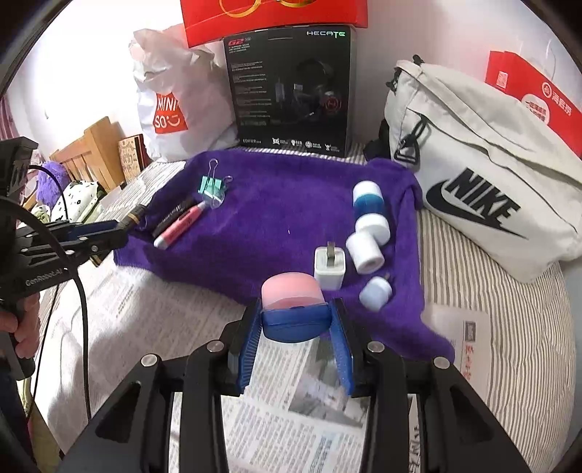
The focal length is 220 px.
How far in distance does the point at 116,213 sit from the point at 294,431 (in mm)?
440

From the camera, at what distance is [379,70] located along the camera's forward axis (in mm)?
286

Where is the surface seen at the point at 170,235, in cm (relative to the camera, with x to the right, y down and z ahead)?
(-15.4, -1.5, 24.5)

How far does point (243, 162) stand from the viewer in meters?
0.324

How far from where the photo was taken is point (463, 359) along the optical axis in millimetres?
141

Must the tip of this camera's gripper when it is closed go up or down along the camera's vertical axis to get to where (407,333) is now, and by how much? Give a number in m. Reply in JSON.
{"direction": "down", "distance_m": 0.026}

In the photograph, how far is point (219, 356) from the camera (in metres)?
0.072

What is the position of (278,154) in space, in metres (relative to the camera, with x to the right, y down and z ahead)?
(-0.025, -0.137, 0.308)

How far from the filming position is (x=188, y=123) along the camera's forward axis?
0.319 m

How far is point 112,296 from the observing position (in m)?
0.208

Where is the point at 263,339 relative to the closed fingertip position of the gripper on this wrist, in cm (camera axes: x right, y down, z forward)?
(-2.9, 4.3, 5.1)

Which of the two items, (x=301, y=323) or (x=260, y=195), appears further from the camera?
(x=260, y=195)

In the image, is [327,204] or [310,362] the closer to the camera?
[310,362]

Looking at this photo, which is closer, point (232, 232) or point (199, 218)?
point (232, 232)

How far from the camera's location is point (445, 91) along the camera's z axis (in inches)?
6.64

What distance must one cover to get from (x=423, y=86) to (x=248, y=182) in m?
0.280

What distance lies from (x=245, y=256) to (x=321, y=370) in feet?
0.449

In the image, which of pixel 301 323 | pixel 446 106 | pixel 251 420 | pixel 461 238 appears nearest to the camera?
pixel 301 323

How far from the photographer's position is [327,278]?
0.619 feet

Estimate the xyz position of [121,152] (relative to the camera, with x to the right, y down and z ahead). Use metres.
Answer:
(-0.684, -0.374, 0.621)

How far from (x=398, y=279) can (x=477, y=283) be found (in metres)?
0.121

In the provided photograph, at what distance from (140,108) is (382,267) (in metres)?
0.532

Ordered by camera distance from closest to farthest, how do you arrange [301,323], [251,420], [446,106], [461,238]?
1. [301,323]
2. [251,420]
3. [446,106]
4. [461,238]

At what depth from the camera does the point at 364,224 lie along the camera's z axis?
8.31 inches

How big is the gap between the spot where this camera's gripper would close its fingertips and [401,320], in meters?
0.079

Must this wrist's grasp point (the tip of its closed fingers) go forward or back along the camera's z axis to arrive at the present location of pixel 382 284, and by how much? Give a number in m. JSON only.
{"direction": "forward", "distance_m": 0.048}

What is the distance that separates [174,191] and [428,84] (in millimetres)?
374
